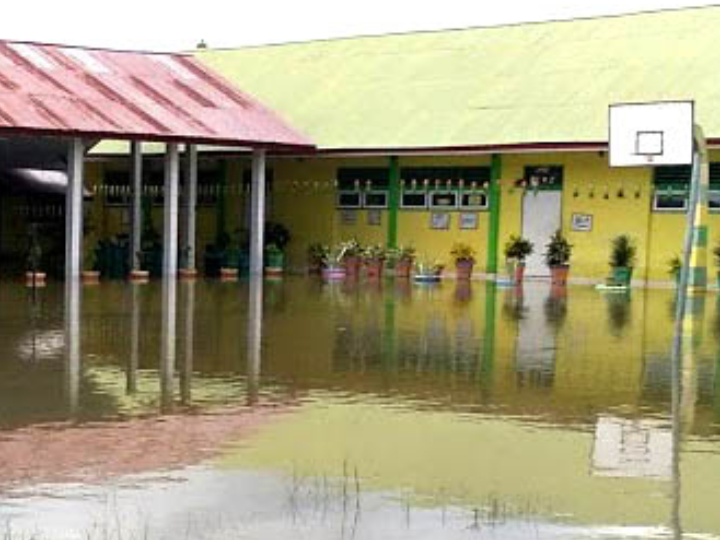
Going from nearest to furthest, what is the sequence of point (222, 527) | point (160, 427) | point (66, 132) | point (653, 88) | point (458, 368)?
point (222, 527) < point (160, 427) < point (458, 368) < point (66, 132) < point (653, 88)

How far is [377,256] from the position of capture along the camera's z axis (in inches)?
1465

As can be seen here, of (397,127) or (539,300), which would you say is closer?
(539,300)

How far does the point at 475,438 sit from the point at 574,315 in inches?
562

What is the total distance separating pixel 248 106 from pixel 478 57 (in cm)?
711

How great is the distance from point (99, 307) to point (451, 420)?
1329 centimetres

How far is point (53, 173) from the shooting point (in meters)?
39.9

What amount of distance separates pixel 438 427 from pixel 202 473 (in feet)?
9.83

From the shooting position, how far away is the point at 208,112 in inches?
1366

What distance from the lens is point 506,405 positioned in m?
13.9

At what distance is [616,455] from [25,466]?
4.25 metres

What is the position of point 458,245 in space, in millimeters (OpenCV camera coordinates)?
(2392, -576, 37736)

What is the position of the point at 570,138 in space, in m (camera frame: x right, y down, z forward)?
(4.60, -2.87, 34.23)

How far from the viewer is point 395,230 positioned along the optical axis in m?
38.8

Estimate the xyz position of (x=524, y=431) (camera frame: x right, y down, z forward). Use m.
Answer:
(1.31, 1.30, 12.32)

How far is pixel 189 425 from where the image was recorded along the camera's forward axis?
12186 mm

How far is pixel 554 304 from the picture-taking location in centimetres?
2863

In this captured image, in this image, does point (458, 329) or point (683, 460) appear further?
point (458, 329)

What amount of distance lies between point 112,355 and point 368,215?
22.3 meters

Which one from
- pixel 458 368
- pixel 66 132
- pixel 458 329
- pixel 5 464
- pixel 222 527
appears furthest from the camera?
pixel 66 132

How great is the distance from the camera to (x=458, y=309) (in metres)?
26.9

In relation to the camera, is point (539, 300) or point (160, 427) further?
point (539, 300)

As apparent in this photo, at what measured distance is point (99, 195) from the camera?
4223 centimetres
